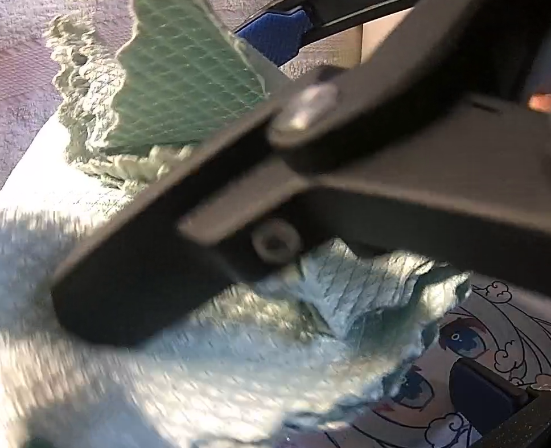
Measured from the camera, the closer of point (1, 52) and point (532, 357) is point (532, 357).
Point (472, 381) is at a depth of 4.1 in.
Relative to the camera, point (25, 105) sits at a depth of 8.6 in.
